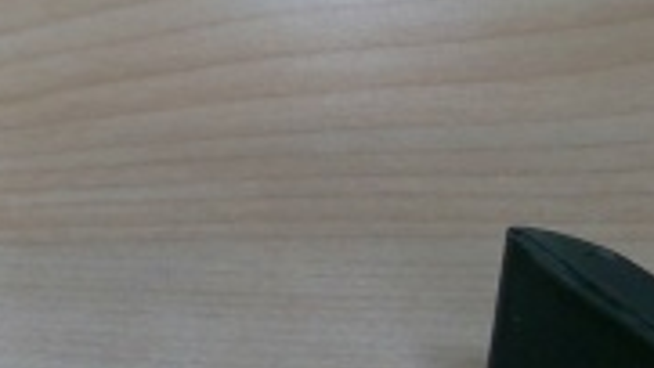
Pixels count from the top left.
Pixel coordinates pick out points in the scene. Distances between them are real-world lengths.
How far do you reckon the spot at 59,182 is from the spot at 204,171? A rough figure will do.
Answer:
1 in.
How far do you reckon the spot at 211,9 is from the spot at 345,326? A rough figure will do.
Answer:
3 in.
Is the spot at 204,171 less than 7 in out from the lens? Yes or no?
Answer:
Yes.
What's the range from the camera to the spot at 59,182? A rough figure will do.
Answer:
5 in.
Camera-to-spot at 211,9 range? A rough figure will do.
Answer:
6 in.
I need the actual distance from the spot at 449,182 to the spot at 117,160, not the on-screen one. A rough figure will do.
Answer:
2 in.
